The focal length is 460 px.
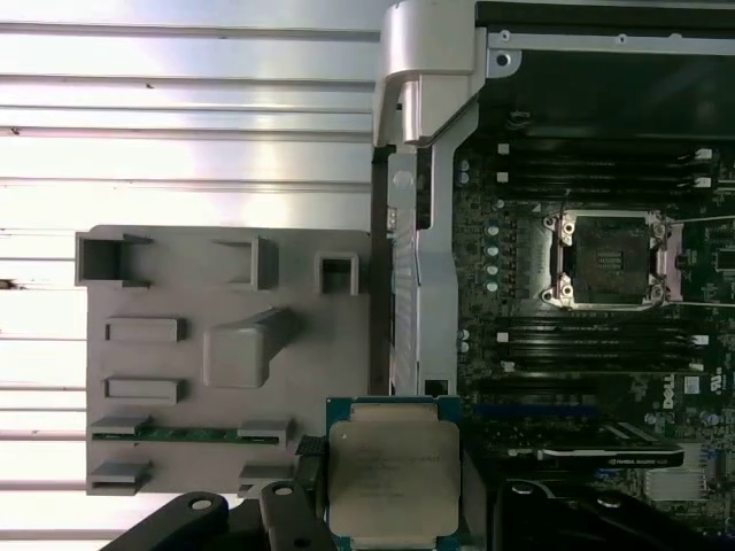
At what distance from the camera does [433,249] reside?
203 mm

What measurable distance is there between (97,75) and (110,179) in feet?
0.267

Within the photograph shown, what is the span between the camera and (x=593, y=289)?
1.120 ft

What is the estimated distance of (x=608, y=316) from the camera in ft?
1.124

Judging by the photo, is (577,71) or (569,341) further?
(569,341)

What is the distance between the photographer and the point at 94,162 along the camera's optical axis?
13.76 inches

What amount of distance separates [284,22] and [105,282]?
0.237 meters

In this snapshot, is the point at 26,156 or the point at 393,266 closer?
the point at 393,266

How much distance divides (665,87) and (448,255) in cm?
15.8

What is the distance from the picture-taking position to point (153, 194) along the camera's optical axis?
13.81 inches

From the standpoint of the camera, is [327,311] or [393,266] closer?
[393,266]

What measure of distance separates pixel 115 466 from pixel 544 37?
15.39 inches

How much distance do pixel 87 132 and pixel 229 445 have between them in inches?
10.38

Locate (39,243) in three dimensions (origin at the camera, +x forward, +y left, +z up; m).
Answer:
(0.351, 0.256, 0.029)

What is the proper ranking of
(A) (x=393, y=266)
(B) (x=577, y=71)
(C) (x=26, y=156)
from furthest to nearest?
1. (C) (x=26, y=156)
2. (A) (x=393, y=266)
3. (B) (x=577, y=71)

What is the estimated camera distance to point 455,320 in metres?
0.189

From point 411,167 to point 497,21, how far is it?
6.9 cm

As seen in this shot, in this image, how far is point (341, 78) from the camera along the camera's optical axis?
0.352 m

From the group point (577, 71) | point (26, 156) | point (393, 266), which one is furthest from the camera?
point (26, 156)

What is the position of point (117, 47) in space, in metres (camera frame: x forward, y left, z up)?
(0.348, 0.193, 0.181)

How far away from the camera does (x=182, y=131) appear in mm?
351

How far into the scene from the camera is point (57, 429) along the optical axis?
1.164 feet

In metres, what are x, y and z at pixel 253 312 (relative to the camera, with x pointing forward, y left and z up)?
(0.349, 0.088, -0.024)
